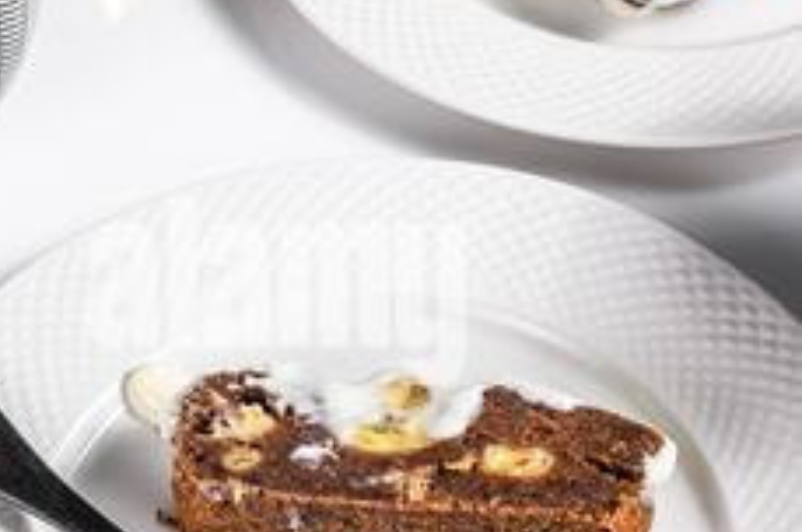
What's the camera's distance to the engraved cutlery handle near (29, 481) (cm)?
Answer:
77.1
